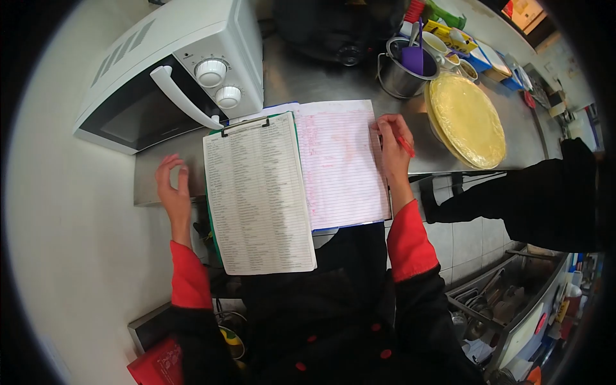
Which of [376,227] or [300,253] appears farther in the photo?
[376,227]

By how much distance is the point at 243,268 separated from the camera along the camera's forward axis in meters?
0.406

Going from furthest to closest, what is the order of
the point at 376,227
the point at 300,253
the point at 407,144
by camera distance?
the point at 376,227, the point at 300,253, the point at 407,144

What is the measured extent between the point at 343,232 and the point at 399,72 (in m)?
0.482

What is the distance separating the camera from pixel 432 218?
1149 mm

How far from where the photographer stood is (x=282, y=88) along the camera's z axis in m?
0.424

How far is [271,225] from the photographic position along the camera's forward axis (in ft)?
1.285

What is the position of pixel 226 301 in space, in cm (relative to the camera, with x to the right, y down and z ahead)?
(-27.7, 33.3, 56.2)

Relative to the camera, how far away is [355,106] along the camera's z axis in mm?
393

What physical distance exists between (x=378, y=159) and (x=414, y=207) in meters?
0.128

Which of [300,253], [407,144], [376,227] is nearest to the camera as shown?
[407,144]

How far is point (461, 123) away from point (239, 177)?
1.576 ft

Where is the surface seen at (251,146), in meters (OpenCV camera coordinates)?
(-0.120, -0.117, 0.392)

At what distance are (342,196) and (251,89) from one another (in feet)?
0.921

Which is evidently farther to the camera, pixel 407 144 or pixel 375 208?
pixel 375 208

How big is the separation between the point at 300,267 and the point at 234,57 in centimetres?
40.5

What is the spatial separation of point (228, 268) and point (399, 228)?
1.255 feet

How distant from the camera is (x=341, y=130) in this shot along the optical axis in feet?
1.293

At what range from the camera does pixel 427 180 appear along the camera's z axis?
1.202 meters

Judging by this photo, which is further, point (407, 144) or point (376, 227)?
point (376, 227)

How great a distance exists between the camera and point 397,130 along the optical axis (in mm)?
343

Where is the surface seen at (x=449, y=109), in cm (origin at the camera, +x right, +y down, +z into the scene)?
(28.3, -18.6, 28.9)

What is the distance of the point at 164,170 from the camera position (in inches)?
12.60
